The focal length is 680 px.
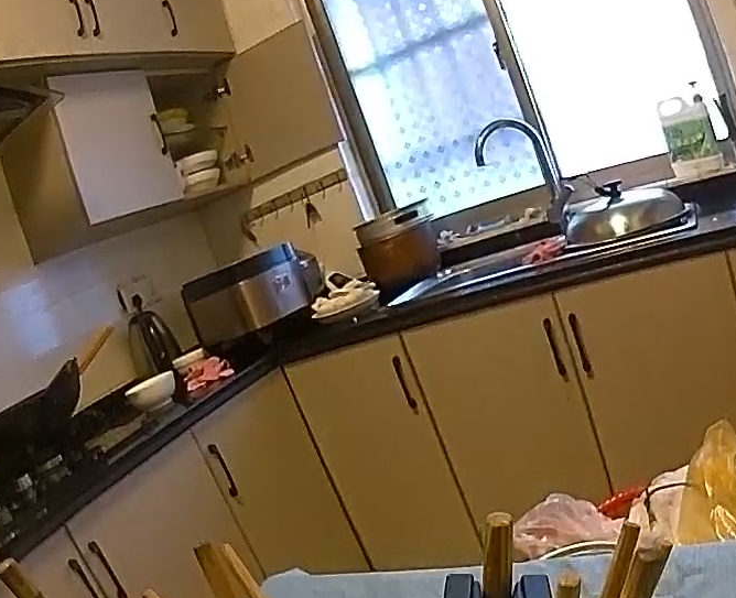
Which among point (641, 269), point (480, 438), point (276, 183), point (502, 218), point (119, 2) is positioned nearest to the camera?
point (641, 269)

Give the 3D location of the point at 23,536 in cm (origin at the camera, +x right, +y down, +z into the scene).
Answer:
(-60.2, 36.8, 99.4)

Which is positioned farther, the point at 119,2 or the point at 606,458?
the point at 119,2

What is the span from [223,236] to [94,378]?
743 millimetres

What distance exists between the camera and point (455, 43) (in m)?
1.994

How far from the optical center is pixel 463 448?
1543 millimetres

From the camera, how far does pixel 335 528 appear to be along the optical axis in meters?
1.708

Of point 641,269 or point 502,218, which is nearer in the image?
point 641,269

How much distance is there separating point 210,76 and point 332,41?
42.1 centimetres

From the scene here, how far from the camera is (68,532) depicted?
42.37 inches

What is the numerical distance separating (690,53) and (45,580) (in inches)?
77.00

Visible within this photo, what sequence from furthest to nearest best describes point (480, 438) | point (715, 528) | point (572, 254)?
1. point (480, 438)
2. point (572, 254)
3. point (715, 528)

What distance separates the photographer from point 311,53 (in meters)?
2.049

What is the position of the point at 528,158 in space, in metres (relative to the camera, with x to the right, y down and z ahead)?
(0.462, -0.429, 1.951)

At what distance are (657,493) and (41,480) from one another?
1.129m

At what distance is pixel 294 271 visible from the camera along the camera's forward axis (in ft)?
5.915

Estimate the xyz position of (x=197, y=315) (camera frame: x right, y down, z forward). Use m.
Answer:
(-0.454, 0.033, 1.766)

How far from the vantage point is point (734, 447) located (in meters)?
0.673

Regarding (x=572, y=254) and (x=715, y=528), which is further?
(x=572, y=254)

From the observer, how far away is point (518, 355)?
1419mm

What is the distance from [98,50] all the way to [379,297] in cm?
102.2

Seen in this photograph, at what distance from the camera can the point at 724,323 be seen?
119.7 centimetres

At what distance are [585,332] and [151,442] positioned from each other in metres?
0.915
